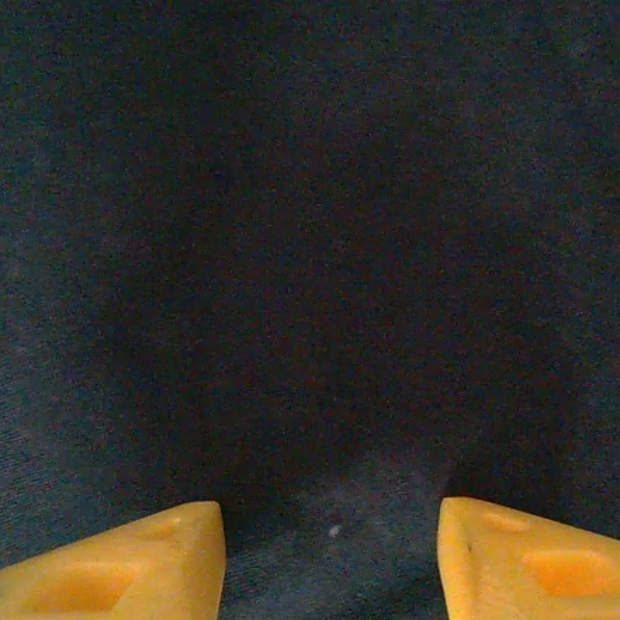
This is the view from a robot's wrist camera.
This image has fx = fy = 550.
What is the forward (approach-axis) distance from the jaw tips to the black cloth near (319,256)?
0.6 inches.
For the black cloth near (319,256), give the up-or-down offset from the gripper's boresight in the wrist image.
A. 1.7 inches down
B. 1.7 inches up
B. 1.7 inches up
